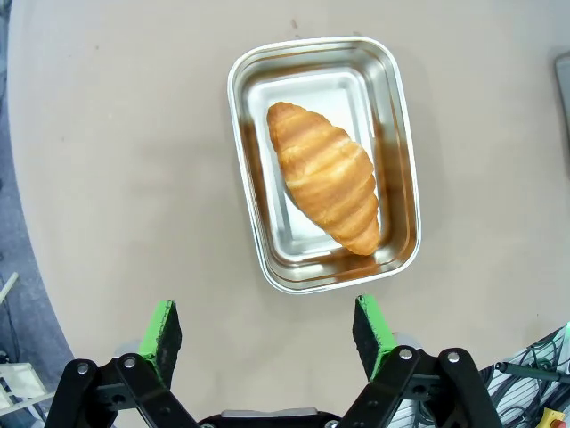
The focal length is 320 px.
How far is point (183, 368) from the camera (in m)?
0.318
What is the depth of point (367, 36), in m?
0.262
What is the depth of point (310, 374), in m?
0.326
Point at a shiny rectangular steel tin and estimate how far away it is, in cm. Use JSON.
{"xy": [343, 79], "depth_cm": 26.7}
